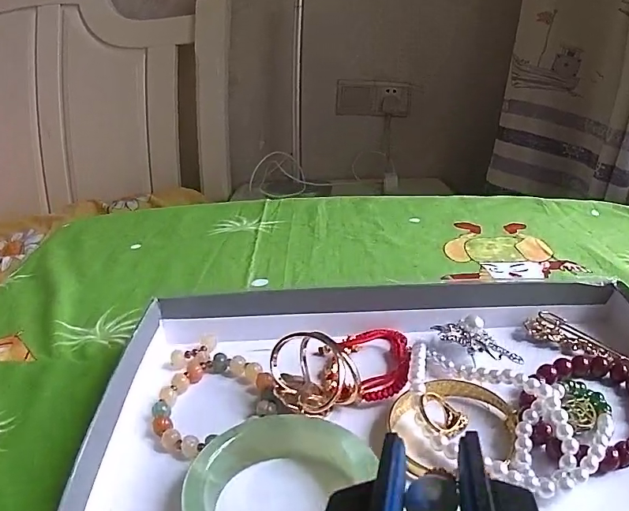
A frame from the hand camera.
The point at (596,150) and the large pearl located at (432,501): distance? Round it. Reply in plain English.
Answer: Straight-line distance, the point at (596,150) to the large pearl located at (432,501): 85 cm.
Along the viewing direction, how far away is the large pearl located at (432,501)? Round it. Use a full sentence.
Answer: In camera coordinates, the large pearl located at (432,501) has a depth of 11 cm.
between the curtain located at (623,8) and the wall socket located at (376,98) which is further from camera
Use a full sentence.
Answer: Of the curtain located at (623,8) and the wall socket located at (376,98), the one sitting further away is the wall socket.
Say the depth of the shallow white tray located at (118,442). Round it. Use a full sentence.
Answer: Seen from the camera, the shallow white tray located at (118,442) lies at a depth of 20 cm.
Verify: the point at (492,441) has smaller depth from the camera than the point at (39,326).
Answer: Yes
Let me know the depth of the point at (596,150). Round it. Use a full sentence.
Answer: Seen from the camera, the point at (596,150) lies at a depth of 76 cm.
